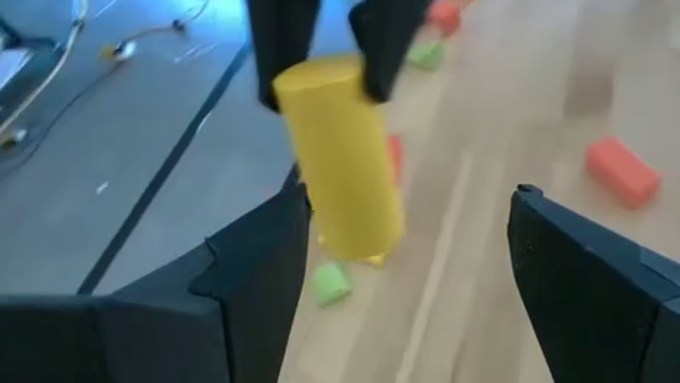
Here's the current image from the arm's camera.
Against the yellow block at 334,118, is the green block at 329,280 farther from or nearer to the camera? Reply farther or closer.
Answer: Farther
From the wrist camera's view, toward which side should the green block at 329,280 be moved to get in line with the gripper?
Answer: Right
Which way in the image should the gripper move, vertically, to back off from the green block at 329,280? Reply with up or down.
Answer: Up
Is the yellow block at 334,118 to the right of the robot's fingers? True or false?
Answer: False
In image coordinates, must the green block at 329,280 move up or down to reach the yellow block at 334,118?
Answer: Up
